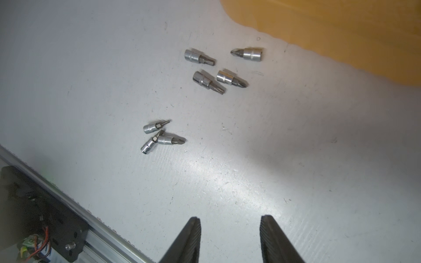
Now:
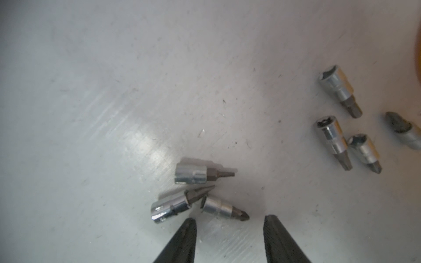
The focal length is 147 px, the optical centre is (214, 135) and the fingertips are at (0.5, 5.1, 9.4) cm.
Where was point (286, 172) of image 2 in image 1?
[194, 110]
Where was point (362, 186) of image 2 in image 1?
[245, 99]
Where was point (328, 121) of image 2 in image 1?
[194, 74]
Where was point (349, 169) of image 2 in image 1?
[224, 92]
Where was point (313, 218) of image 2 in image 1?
[223, 132]
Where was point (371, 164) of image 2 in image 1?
[232, 83]
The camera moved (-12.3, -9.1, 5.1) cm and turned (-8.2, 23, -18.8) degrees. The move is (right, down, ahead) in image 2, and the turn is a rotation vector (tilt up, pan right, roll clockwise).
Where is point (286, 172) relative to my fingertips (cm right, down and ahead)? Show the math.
In image 1: (194, 110)
Lens distortion: small
Corrected for the turn = (194, 110) rotated by (8.2, -23, 18.8) degrees = (141, 66)
Parallax in x = 141 - 286 = -145 px
Pixels from centre = 141 - 214 = -73 px
Depth = (focal length × move right - pixels from centre × move ahead) / parallax = (147 × (-12.3) - (-73) × 5.1) / (-145) = (-1808.1 - (-372.3)) / (-145) = -1435.8 / (-145) = 9.9 cm
Right of the camera ≈ 4.8 cm
Down from the camera ≈ 2.3 cm
Offset = (right, down, depth) - fingertips = (4.8, 2.3, 9.9) - (0.5, 5.1, 9.4) = (4.3, -2.8, 0.5) cm
Between the fingers? no
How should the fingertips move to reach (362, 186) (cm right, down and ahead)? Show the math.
In image 1: (245, 99)
Lens distortion: small
Corrected for the turn = (245, 99) rotated by (8.2, -23, 18.8) degrees = (200, 79)
Parallax in x = 200 - 362 = -162 px
Pixels from centre = 200 - 214 = -14 px
Depth = (focal length × move right - pixels from centre × move ahead) / parallax = (147 × (-12.3) - (-14) × 5.1) / (-162) = (-1808.1 - (-71.4)) / (-162) = -1736.7 / (-162) = 10.7 cm
Right of the camera ≈ 10.7 cm
Down from the camera ≈ 3.5 cm
Offset = (right, down, depth) - fingertips = (10.7, 3.5, 10.7) - (0.5, 5.1, 9.4) = (10.2, -1.6, 1.3) cm
Between the fingers? no
